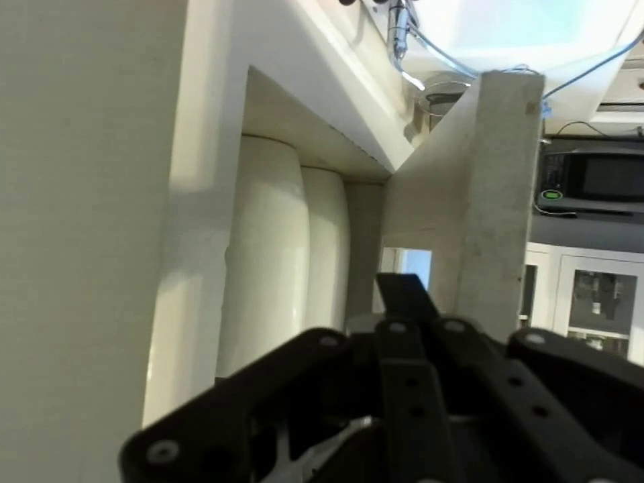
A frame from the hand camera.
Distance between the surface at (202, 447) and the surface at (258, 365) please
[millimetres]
26 millimetres.
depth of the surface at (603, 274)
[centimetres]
192.8 centimetres.
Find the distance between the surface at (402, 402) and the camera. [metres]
0.091 metres.
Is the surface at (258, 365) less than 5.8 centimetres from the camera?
No.
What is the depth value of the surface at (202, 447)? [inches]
3.4 inches.
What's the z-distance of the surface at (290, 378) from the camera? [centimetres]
10.5 centimetres.
